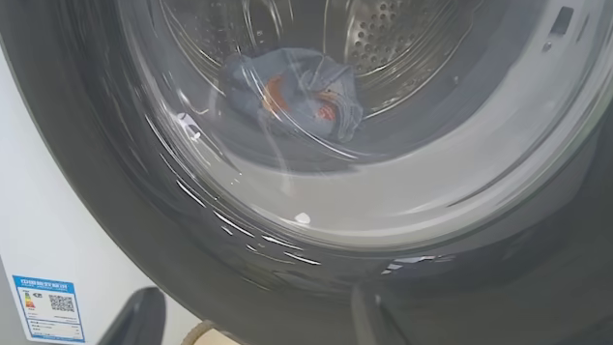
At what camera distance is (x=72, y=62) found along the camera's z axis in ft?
1.075

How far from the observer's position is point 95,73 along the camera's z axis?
33.6 centimetres

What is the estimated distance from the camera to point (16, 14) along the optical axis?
30.4 cm

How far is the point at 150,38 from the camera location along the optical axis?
34.9cm

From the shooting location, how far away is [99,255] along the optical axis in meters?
0.460

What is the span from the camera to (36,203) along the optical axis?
42.2 centimetres

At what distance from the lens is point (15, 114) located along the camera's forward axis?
1.215 feet

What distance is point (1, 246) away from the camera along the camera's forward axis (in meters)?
0.440
